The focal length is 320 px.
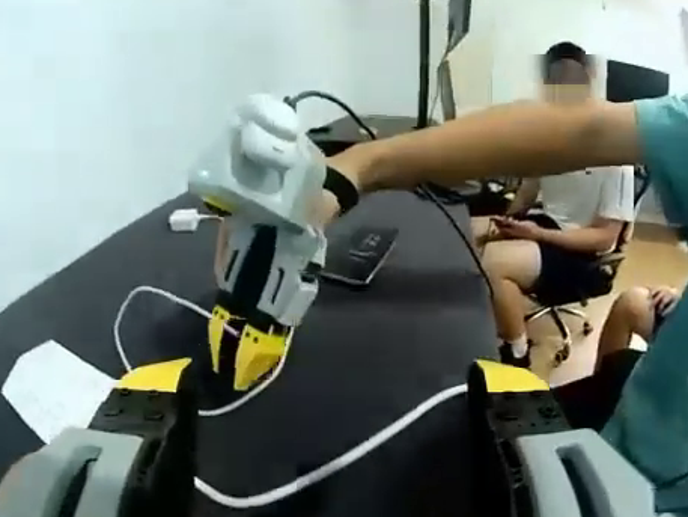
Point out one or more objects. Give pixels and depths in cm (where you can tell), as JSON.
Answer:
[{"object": "seated person", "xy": [565, 214], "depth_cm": 98.7}, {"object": "white charger", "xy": [185, 222], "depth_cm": 54.4}, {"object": "black table", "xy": [396, 345], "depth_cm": 32.8}, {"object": "thin white charging cable", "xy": [173, 297]}, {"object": "stand", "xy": [423, 58], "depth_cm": 86.7}, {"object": "dark phone", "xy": [359, 249], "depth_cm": 50.3}]

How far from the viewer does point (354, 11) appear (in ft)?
5.969

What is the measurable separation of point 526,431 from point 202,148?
0.902 m

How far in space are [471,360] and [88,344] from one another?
44.0 centimetres

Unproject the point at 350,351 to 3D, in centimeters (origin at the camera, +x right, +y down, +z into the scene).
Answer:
(0.7, 9.7, 32.2)

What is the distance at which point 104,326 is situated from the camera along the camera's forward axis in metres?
0.316

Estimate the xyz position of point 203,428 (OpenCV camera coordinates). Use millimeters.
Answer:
(-117, 151, 228)

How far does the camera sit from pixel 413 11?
175.7 centimetres

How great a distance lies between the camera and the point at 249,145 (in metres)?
0.159

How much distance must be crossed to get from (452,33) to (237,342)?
3.290 ft

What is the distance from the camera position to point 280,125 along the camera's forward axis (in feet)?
0.535

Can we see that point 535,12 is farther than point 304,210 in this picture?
Yes

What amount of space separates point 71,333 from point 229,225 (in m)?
0.291

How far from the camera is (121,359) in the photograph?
27.8 centimetres

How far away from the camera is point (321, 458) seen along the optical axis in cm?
21.6

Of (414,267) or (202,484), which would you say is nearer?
(202,484)

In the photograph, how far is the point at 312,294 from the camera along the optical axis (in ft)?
0.713

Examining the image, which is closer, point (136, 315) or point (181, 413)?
point (181, 413)
